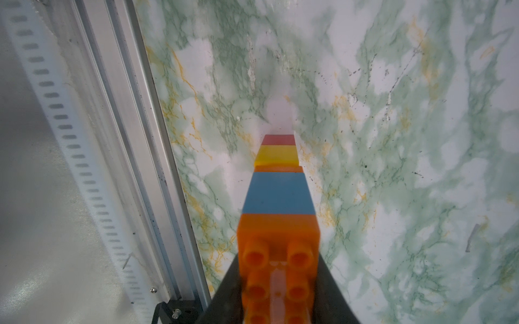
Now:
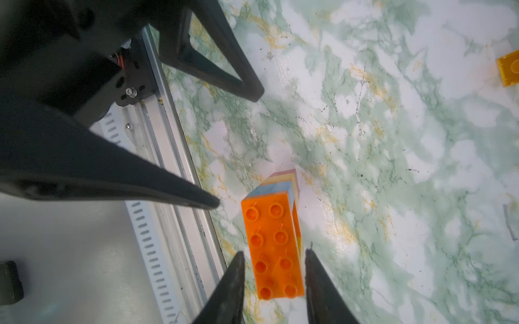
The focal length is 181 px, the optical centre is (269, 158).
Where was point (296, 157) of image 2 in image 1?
[299, 125]
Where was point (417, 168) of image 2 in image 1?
[423, 173]
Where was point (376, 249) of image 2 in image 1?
[350, 236]
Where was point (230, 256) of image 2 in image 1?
[197, 214]
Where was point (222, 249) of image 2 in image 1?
[187, 204]
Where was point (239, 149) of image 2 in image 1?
[227, 93]
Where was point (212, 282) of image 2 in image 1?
[172, 234]
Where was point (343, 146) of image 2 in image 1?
[359, 128]
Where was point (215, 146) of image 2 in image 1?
[194, 79]
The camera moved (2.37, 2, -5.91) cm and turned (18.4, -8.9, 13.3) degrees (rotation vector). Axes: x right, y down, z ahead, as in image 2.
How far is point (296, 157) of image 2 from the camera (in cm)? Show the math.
Match in image 1: (299, 125)
Lens distortion: small
With the camera's turn undone = (299, 125) rotated by (-18.4, 8.9, -13.3) degrees = (326, 174)
Disparity in x = 326 - 296 = 30 px
Pixels from centre = 326 - 269 = 57 px
Depth = (focal length * move right - pixels from centre * move ahead) / disparity = (181 * 2.37 - 57 * (-5.91)) / 30 = (428.97 - (-336.87)) / 30 = 765.84 / 30 = 25.5 cm
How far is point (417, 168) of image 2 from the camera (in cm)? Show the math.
Match in image 1: (423, 173)
Lens distortion: small
With the camera's turn undone = (423, 173) rotated by (-18.4, 8.9, -13.3) degrees = (497, 193)
Disparity in x = 497 - 417 = 80 px
Pixels from centre = 497 - 269 = 228 px
Depth = (focal length * move right - pixels from centre * move ahead) / disparity = (181 * 2.37 - 228 * (-5.91)) / 80 = (428.97 - (-1347.48)) / 80 = 1776.45 / 80 = 22.2 cm
